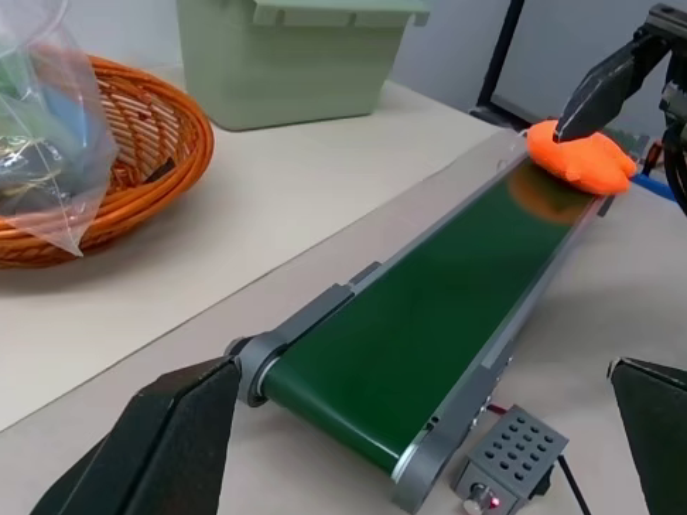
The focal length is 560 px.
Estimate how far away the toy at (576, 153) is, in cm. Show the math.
Actual size ≈ 10.8 cm
Edges: (529, 130), (628, 180)
Size in the image = √((628 − 529)² + (180 − 130)²) = 111 px
Distance from the camera = focal length × actual size ÷ size in the image = 560 × 10.8 ÷ 111 = 54.5 cm
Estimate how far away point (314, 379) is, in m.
0.28
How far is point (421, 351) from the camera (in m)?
0.31
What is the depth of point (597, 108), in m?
0.24
